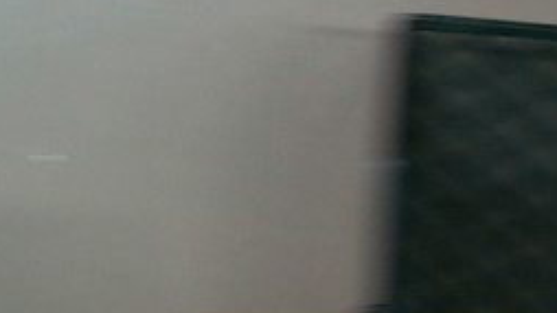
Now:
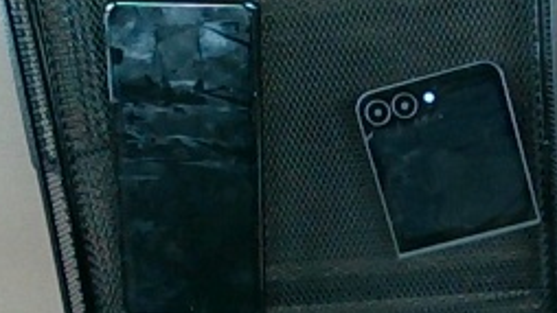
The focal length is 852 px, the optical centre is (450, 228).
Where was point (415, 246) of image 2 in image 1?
out of view
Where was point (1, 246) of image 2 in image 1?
out of view
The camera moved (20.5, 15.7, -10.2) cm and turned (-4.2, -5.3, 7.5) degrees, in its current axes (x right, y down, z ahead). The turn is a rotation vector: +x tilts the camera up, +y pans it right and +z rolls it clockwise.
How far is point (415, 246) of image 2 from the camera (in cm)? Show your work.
Match in image 1: out of view, so can't triangulate
Estimated depth ~ 41.2 cm
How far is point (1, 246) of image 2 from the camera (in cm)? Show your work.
Match in image 1: out of view, so can't triangulate
Estimated depth ~ 55.8 cm
